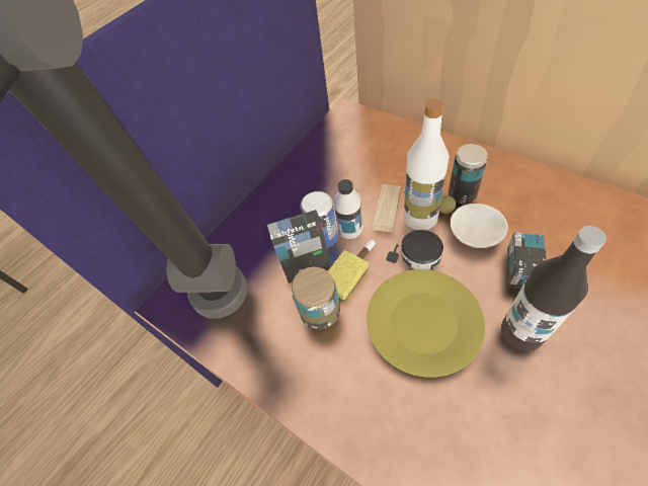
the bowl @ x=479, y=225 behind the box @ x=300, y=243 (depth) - 12 centimeters
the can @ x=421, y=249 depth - 83 centimeters
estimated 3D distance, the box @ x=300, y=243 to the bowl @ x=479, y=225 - 40 centimeters
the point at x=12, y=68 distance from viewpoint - 36 centimeters
